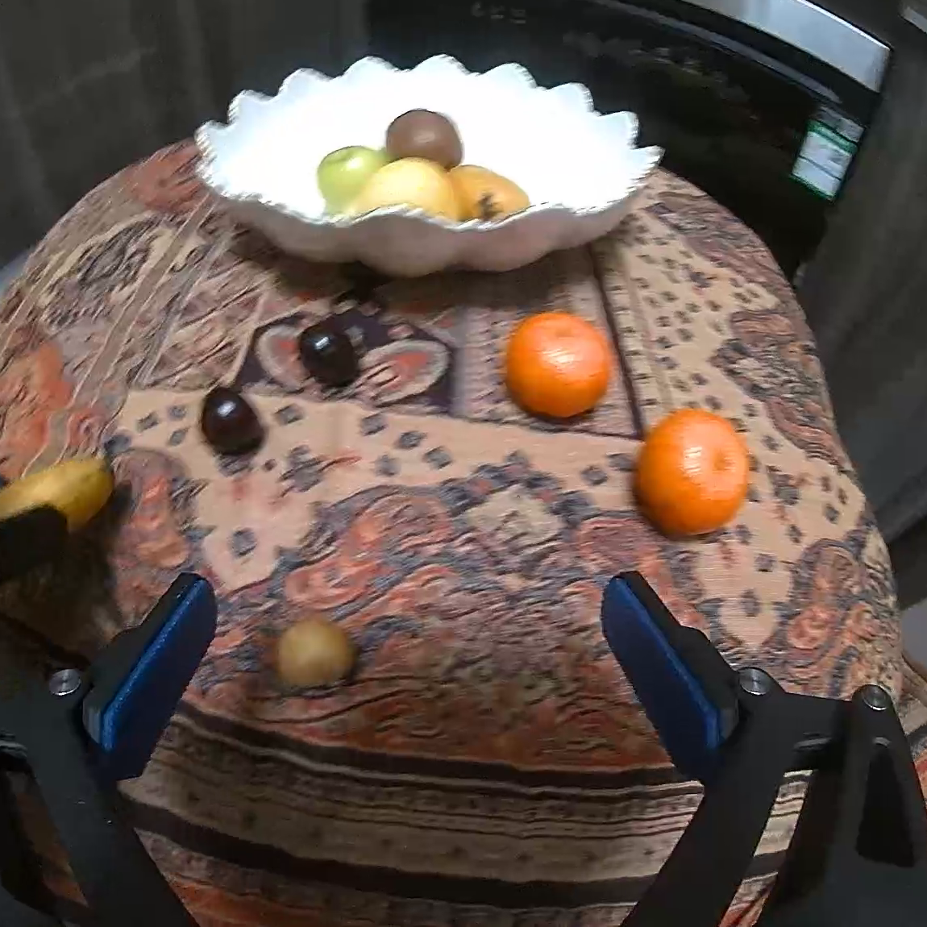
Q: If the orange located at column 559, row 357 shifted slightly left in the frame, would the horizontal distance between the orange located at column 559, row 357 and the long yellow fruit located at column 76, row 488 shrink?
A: yes
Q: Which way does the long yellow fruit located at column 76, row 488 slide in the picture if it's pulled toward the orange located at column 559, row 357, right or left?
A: right
